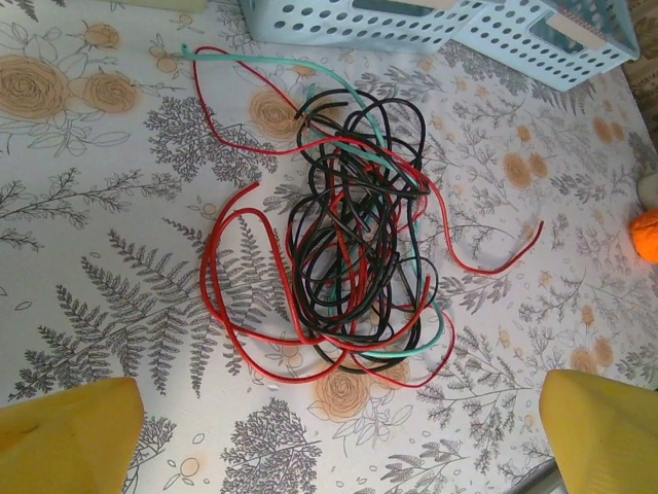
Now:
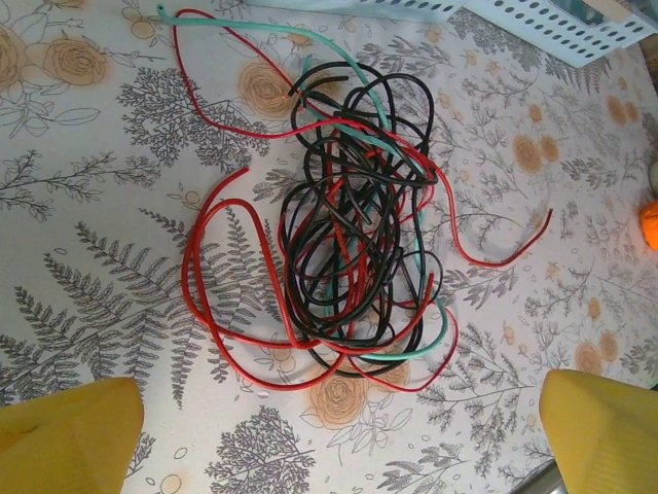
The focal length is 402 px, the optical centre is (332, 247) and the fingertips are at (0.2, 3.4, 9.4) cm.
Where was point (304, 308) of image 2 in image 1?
[310, 308]
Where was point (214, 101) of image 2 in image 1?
[228, 125]
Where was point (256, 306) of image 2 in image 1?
[266, 307]
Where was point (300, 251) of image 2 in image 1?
[306, 257]
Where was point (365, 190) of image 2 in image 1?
[365, 202]
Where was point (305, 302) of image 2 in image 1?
[311, 303]
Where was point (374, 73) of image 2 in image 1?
[371, 99]
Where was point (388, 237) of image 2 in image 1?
[385, 244]
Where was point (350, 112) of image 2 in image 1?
[349, 133]
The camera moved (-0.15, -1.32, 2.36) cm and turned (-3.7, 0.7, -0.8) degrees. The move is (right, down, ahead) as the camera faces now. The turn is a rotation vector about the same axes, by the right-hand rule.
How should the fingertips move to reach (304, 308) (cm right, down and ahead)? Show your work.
In image 1: (310, 308)
Lens distortion: small
Without the rotation = (310, 308) rotated by (3.7, -0.7, 0.8) degrees = (305, 281)
Parallax in y = 281 − 308 = -27 px
Pixels from centre = 281 − 247 = 34 px
Depth = (focal length × move down − pixels from centre × move ahead) ÷ parallax = (402 × (-1.32) − 34 × 2.36) ÷ (-27) = (-530.64 − 80.24) ÷ (-27) = -610.88 ÷ (-27) = 22.6 cm
Right of the camera = (x − centre x) × depth ÷ focal length = (304 − 332) × 22.6 ÷ 402 = -1.6 cm
Down from the camera = (y − centre y) × depth ÷ focal length = (308 − 247) × 22.6 ÷ 402 = 3.4 cm
Offset = (right, down, depth) − fingertips = (-1.6, 3.4, 22.6) − (0.2, 3.4, 9.4) = (-1.8, 0.0, 13.2) cm
If I closed now, would that point be between the fingertips? no
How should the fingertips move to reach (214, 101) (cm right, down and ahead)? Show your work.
In image 1: (228, 125)
Lens distortion: small
Without the rotation = (228, 125) rotated by (3.7, -0.7, 0.8) degrees = (222, 94)
Parallax in x = 222 − 214 = 8 px, too small to triangulate
Estimated depth ≈ 24.0 cm
Right of the camera = (x − centre x) × depth ÷ focal length = (214 − 332) × 24.0 ÷ 402 = -7.0 cm
Down from the camera = (y − centre y) × depth ÷ focal length = (101 − 247) × 24.0 ÷ 402 = -8.7 cm
Offset = (right, down, depth) − fingertips = (-7.0, -8.7, 24.0) − (0.2, 3.4, 9.4) = (-7.2, -12.1, 14.6) cm
If I closed now, would that point be between the fingertips? no
